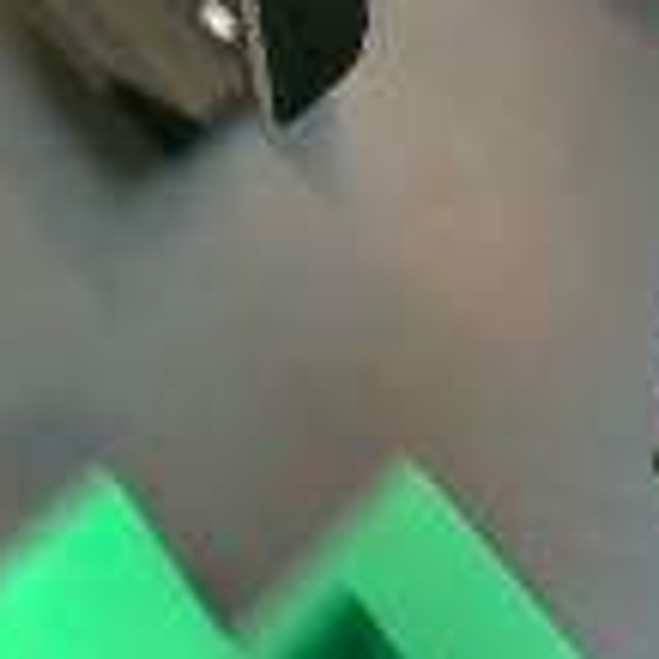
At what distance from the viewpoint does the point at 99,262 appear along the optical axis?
1.025ft

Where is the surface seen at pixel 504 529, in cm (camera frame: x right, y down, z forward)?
(4.7, 4.0, 24.9)

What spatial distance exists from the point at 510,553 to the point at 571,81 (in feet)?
0.48

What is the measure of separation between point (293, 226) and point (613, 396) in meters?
0.11

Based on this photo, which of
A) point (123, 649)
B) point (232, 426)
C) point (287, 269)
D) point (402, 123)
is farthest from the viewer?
point (402, 123)

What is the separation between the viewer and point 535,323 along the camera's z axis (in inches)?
11.08

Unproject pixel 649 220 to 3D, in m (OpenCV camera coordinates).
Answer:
(0.103, -0.026, 0.296)

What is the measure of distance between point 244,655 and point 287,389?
8.3 cm

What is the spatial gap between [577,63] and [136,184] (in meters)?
0.16

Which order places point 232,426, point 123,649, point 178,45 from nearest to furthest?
point 123,649, point 232,426, point 178,45

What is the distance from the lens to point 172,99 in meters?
0.33

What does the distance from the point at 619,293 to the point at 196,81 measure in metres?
0.16

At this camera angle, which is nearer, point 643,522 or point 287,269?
point 643,522

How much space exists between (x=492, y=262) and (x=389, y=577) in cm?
10.8

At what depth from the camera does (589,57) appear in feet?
1.11

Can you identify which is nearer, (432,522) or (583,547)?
(432,522)

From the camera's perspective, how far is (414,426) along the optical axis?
0.880 feet

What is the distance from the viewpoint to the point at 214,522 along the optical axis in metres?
0.26

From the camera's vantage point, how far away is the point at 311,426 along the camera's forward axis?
272 mm

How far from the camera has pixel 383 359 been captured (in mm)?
281

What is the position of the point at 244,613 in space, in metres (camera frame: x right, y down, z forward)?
(-0.022, 0.056, 0.245)

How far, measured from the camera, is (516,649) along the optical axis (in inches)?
7.88
